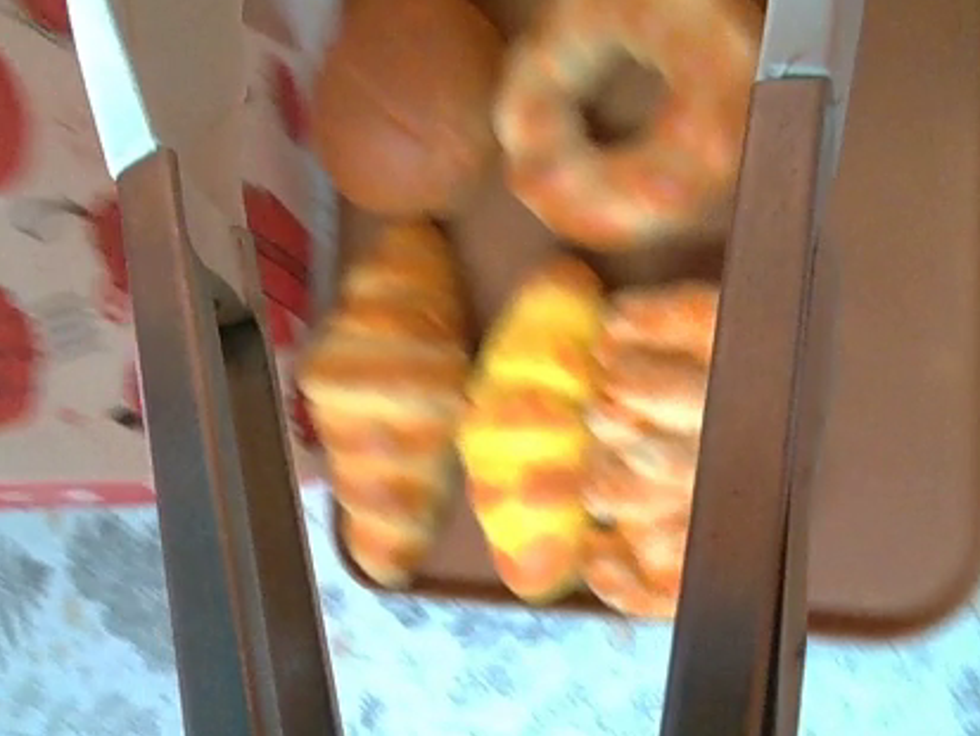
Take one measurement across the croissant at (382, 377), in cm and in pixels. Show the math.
Physical size ≈ 14.3 cm
Opposite edges: (352, 557), (409, 224)
Apparent size = √((409 − 352)² + (557 − 224)²) = 338 px
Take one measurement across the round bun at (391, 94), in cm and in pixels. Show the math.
Physical size ≈ 7.3 cm
Opposite edges: (316, 87), (489, 105)
Apparent size = √((489 − 316)² + (105 − 87)²) = 174 px
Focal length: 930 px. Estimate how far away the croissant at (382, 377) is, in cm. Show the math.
Distance = focal length × physical size ÷ apparent size = 930 × 14.3 ÷ 338 = 39.3 cm
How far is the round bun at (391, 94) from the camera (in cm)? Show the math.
Distance = focal length × physical size ÷ apparent size = 930 × 7.3 ÷ 174 = 39.0 cm
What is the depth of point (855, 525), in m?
0.309
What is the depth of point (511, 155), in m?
0.358
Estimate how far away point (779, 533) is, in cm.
7.5
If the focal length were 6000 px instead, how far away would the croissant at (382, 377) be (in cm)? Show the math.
Distance = focal length × physical size ÷ apparent size = 6000 × 14.3 ÷ 338 = 253.8 cm
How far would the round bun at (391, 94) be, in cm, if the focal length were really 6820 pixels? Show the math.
Distance = focal length × physical size ÷ apparent size = 6820 × 7.3 ÷ 174 = 286.1 cm
